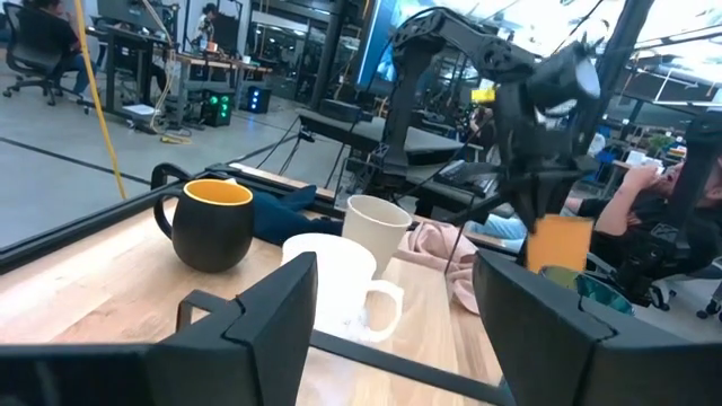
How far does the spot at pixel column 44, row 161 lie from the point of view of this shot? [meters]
2.74 meters.
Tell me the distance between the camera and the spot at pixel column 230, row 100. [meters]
5.04 meters.
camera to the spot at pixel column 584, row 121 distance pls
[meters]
0.69 meters.
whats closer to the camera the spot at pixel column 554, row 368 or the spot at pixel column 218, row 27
The spot at pixel column 554, row 368.
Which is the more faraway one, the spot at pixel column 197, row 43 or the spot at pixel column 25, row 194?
The spot at pixel column 197, row 43.
